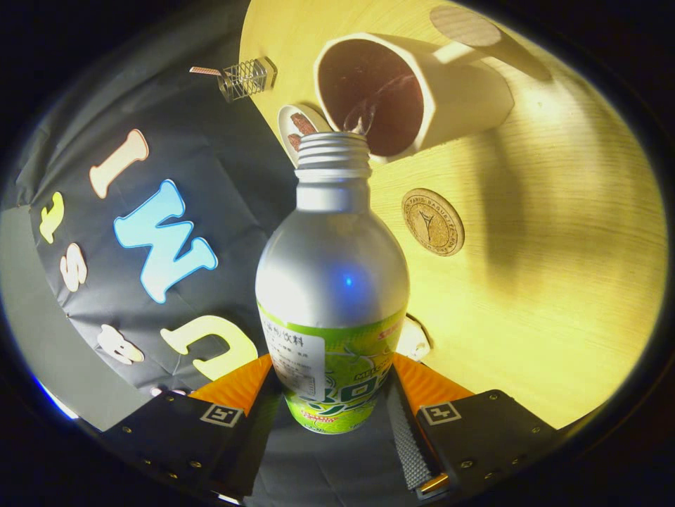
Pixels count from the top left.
Query: Of the point at x=449, y=331 and the point at x=328, y=194, which is a longer way from the camera?
Result: The point at x=449, y=331.
Query: From this vantage point, how far off is the round cork coaster @ x=432, y=221 (inches)?
Result: 10.1 inches.
Query: Tell me if the point at x=434, y=238 is beyond 20 inches from the camera.
Result: No.
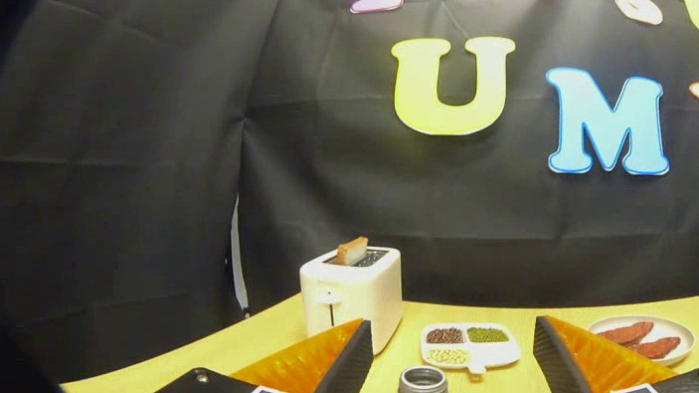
Query: Of the point at x=385, y=160 and the divided dish @ x=471, y=344, which is a longer way from the camera?
Result: The point at x=385, y=160.
Query: From this vantage point, how far off is the toaster @ x=351, y=295 (inches)?
Result: 15.4 inches.
Query: Tell me if the point at x=267, y=210 is beyond 20 inches from the camera.
Result: Yes.
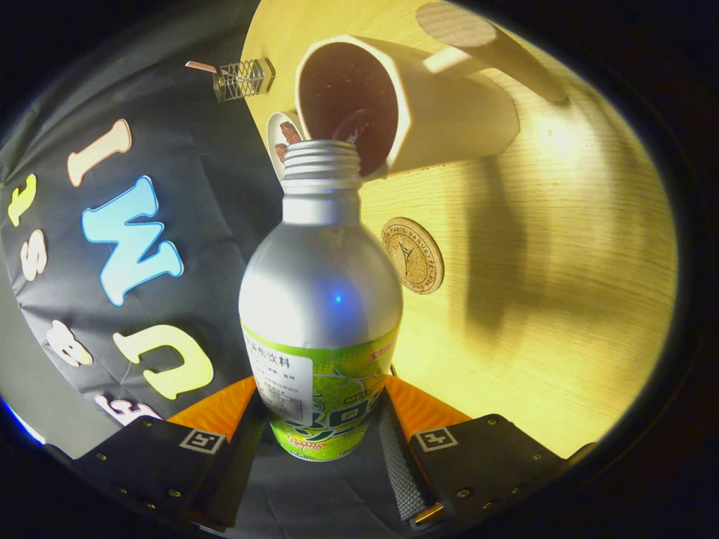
Query: Of the cup @ x=404, y=105 and the bottle @ x=320, y=299, which is a longer way from the camera?
Result: The bottle.
Query: From this vantage point, how far off is the point at x=352, y=289 (inches)?
Result: 2.9 inches.
Query: Tell me if the point at x=523, y=340 is beyond 12 inches from the camera.
Result: No.
